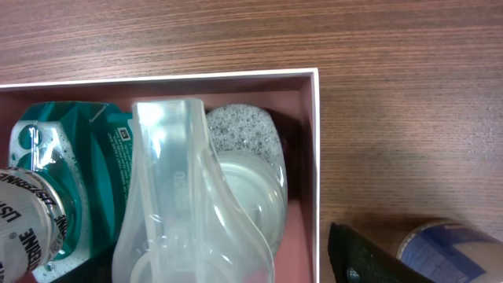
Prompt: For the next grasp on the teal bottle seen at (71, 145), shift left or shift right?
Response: Left.

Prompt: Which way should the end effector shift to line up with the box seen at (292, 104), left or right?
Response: Right.

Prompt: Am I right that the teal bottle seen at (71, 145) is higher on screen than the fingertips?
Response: Yes.

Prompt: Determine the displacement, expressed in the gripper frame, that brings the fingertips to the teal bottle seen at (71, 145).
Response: Left by 2.5 in, up by 1.3 in and forward by 0.3 in.

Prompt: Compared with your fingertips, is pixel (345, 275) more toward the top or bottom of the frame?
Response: Bottom.

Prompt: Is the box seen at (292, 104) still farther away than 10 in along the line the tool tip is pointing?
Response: No.

